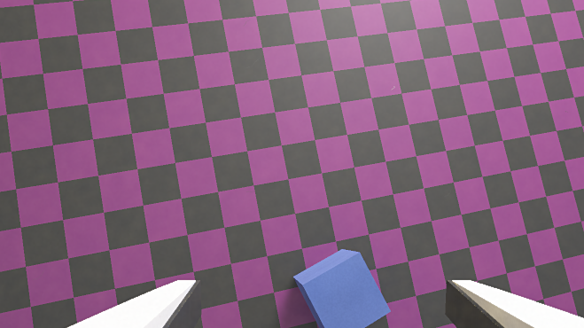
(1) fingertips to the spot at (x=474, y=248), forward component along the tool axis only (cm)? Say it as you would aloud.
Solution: Six centimetres.
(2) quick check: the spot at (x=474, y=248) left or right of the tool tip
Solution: Right.
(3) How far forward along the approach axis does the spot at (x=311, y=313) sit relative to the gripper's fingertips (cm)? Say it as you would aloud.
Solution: Four centimetres.
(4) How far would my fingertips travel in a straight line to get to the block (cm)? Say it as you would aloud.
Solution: Two centimetres.
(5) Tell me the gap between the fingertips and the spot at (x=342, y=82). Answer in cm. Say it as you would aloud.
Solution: Eleven centimetres.
